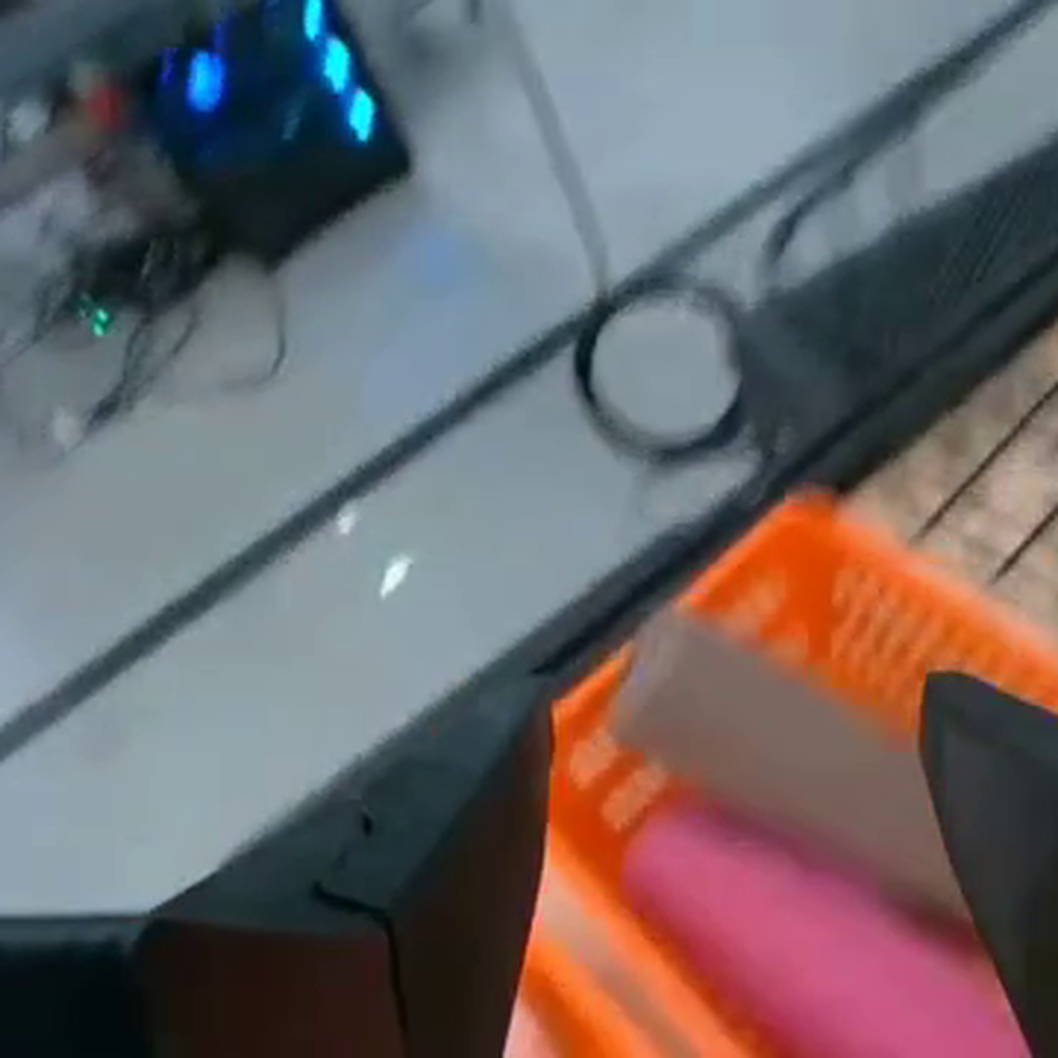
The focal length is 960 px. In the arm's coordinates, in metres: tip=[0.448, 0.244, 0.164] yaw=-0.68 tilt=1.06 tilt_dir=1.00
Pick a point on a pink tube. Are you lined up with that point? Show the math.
Pink tube: at (806, 927)
Spot straight below the gripper: (813, 990)
Error right in the image ≈ -0.001 m
Error up in the image ≈ 0.012 m
Image right, in the arm's axes = (cos(yaw), sin(yaw)) = (cos(-0.68), sin(-0.68)) = (0.778, -0.629)
Image up, in the arm's axes = (-sin(yaw), cos(yaw)) = (0.629, 0.778)
Move = error right · image right + error up · image up = -0.001 · (0.778, -0.629) + 0.012 · (0.629, 0.778) = (0.007, 0.010) m
Target = tip + move = (0.448, 0.244) + (0.007, 0.010) = (0.455, 0.254) m
Distance to move = √(0.007² + 0.010²) = 0.012 m
Lined up (within 0.02 m)? 0.012 < 0.02, so yes
